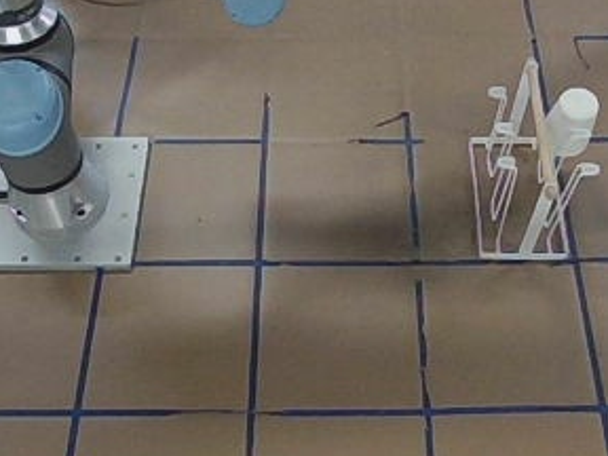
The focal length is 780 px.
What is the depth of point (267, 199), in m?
1.242
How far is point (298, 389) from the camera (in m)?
1.082
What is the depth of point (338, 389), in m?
1.079
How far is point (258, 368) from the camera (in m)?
1.093
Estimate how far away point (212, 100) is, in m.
1.345
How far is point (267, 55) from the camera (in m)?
1.400
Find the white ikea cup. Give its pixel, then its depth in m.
(573, 119), 1.116 m
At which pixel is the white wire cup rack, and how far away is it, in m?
(522, 195), 1.230 m
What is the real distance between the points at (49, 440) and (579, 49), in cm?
109.7
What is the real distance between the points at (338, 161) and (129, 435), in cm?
54.6
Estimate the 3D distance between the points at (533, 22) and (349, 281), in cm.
65.1
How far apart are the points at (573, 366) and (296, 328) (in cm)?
39.4
